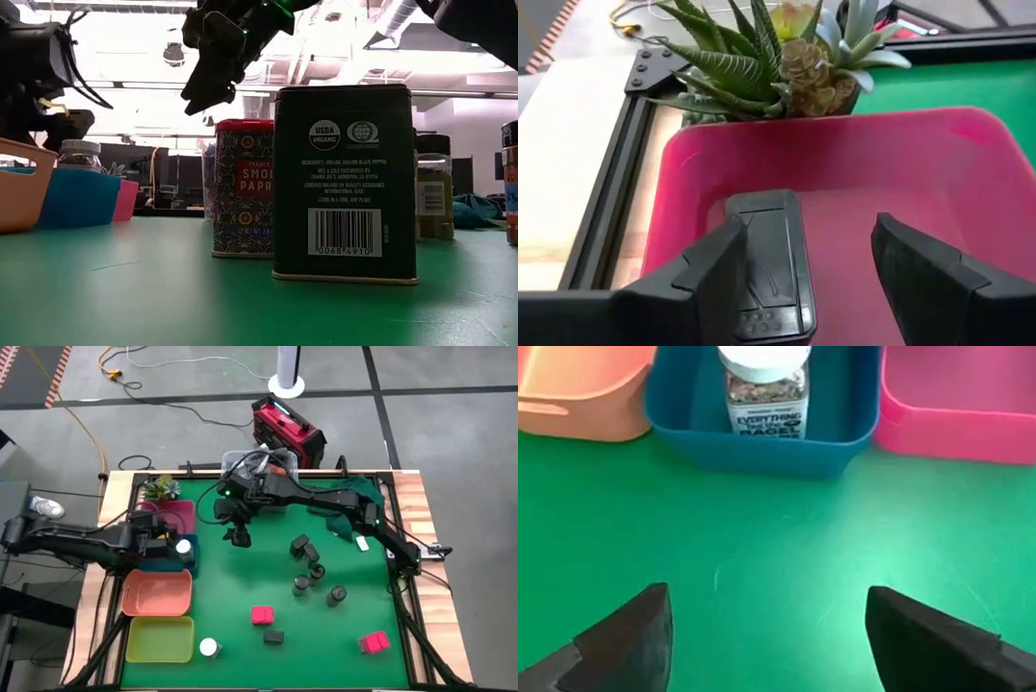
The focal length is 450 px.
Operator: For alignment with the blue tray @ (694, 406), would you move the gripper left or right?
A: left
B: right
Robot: A
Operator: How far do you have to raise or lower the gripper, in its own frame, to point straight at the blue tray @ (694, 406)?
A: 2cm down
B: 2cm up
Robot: B
